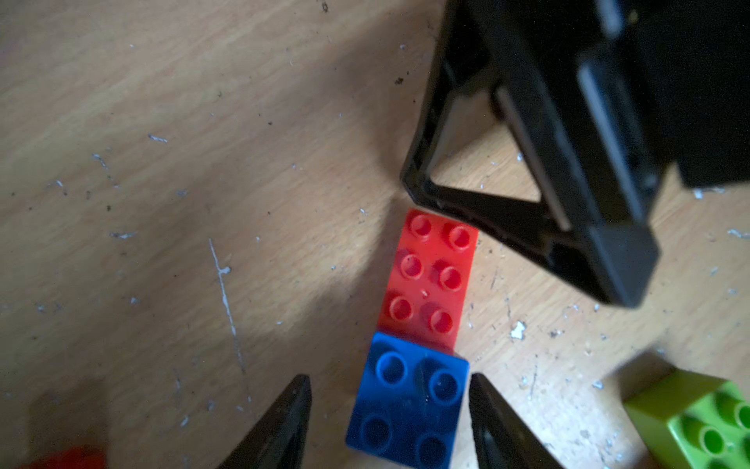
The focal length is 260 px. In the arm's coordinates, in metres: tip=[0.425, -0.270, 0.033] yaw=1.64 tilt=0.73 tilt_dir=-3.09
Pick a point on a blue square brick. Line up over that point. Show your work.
Blue square brick: pixel (406, 402)
Going straight down, the gripper lands at: (383, 385)
Error right in the image ≈ 0.008 m
Error up in the image ≈ -0.003 m
Image right, in the arm's axes = (cos(yaw), sin(yaw)) = (cos(1.64), sin(1.64)) = (-0.069, 0.998)
Image up, in the arm's axes = (-sin(yaw), cos(yaw)) = (-0.998, -0.069)
Move = error right × image right + error up × image up = 0.008 × (-0.069, 0.998) + (-0.003) × (-0.998, -0.069) = (0.002, 0.008) m
Goal = tip + move = (0.425, -0.270) + (0.002, 0.008) = (0.427, -0.262) m
Distance to move = √(0.002² + 0.008²) = 0.008 m
Already lined up (within 0.02 m)? 0.008 < 0.02, so yes
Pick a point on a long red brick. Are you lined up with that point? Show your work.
Long red brick: pixel (430, 276)
Going straight down, the gripper lands at: (383, 385)
Error right in the image ≈ 0.019 m
Error up in the image ≈ 0.038 m
Image right, in the arm's axes = (cos(yaw), sin(yaw)) = (cos(1.64), sin(1.64)) = (-0.069, 0.998)
Image up, in the arm's axes = (-sin(yaw), cos(yaw)) = (-0.998, -0.069)
Move = error right × image right + error up × image up = 0.019 × (-0.069, 0.998) + 0.038 × (-0.998, -0.069) = (-0.039, 0.016) m
Goal = tip + move = (0.425, -0.270) + (-0.039, 0.016) = (0.386, -0.254) m
Distance to move = √((-0.039)² + 0.016²) = 0.042 m
Lined up (within 0.02 m)? 0.042 ≥ 0.02, so no
